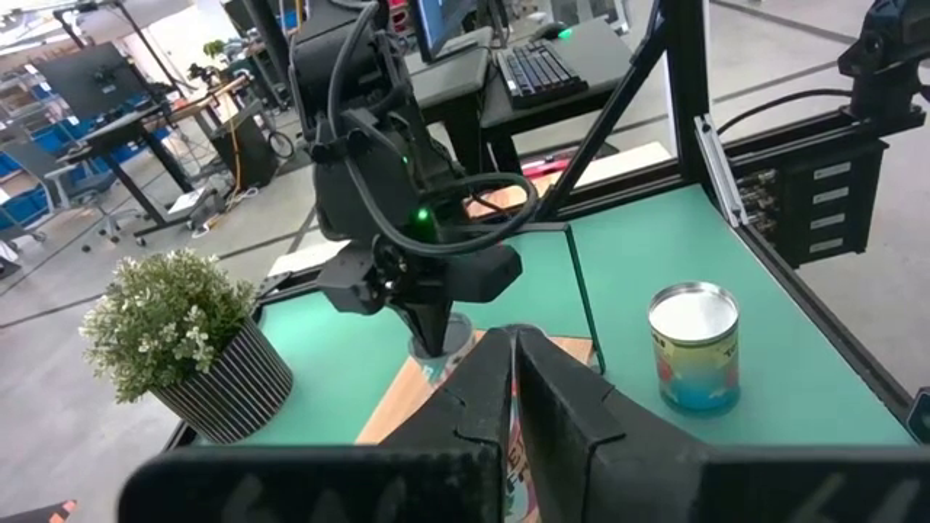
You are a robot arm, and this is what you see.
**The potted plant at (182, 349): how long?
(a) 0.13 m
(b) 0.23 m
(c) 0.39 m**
b

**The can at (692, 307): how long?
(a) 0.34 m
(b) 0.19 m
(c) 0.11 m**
c

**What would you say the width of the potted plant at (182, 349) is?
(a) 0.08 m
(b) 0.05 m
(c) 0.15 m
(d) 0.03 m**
c

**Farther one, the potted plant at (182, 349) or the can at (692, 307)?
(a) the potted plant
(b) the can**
a

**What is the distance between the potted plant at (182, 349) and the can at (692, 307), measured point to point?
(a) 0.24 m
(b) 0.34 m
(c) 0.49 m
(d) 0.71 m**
c

